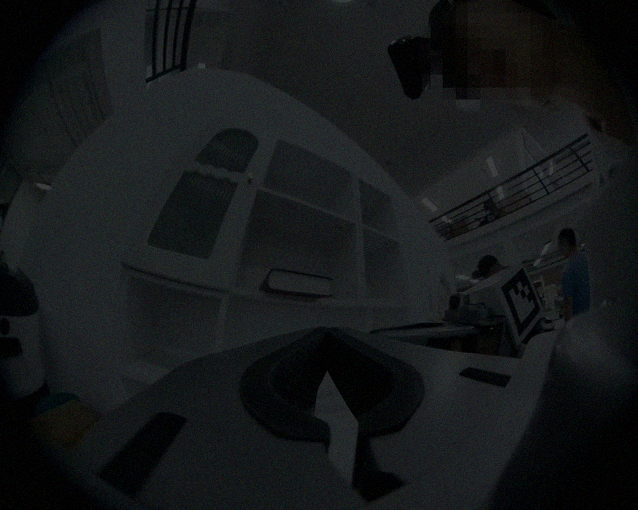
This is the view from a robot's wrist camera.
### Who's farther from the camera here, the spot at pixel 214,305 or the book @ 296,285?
spot at pixel 214,305

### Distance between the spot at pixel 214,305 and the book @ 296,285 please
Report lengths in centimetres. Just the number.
39

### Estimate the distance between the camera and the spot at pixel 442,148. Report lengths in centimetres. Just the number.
287

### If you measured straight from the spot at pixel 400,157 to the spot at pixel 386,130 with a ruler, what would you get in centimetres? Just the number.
99

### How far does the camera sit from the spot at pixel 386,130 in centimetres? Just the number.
315

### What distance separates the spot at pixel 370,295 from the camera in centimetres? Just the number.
83

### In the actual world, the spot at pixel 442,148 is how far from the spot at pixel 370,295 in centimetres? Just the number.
462

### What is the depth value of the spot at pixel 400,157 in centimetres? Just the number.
381

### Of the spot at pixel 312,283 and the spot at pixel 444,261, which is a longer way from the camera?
spot at pixel 444,261

